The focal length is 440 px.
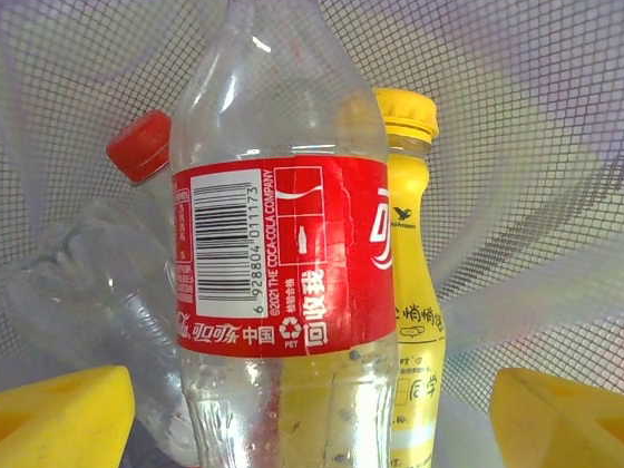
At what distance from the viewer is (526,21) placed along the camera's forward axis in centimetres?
14.4

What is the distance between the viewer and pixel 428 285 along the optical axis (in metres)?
0.173

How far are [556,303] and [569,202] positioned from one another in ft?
0.136

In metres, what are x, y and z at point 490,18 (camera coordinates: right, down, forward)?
(0.063, -0.076, 0.152)

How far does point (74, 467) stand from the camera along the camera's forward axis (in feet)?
0.240

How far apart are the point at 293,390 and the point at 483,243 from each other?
137 millimetres

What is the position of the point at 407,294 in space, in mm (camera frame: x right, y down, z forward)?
(36, 23, 167)

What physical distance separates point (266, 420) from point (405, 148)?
110 mm

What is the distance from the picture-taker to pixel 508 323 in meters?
0.194

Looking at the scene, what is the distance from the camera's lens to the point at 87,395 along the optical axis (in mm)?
77

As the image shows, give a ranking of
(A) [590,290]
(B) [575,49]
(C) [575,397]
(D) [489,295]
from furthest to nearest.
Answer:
1. (D) [489,295]
2. (A) [590,290]
3. (B) [575,49]
4. (C) [575,397]

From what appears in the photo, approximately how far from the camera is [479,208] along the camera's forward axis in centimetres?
19.7

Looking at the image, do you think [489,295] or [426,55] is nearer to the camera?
[426,55]

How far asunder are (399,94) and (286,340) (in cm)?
10.1

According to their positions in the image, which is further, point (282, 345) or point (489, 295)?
point (489, 295)

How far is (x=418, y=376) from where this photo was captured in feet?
0.525

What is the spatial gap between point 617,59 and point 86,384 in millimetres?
164

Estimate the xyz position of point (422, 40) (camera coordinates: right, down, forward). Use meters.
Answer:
(0.045, -0.078, 0.174)

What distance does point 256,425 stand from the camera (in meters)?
0.095

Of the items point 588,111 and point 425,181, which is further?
point 425,181

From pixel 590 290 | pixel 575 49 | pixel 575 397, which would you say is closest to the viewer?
pixel 575 397

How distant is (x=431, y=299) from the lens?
173 millimetres

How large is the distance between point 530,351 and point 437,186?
0.274 feet
